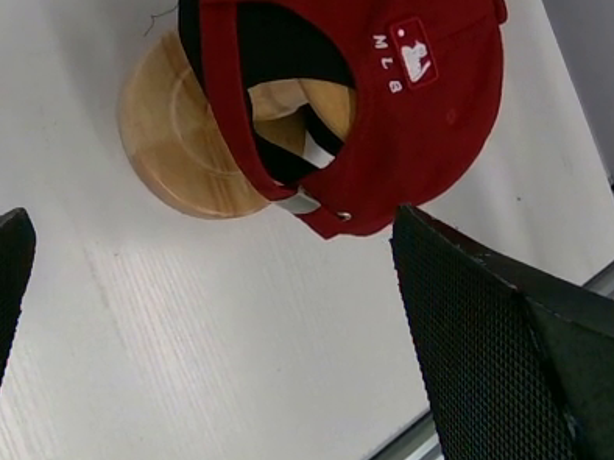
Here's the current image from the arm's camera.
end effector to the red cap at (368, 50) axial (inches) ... 4.8
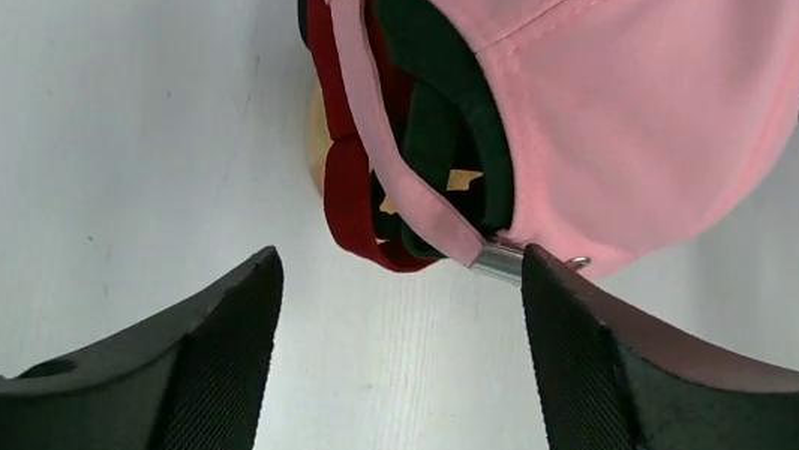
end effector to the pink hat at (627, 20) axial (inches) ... 2.1
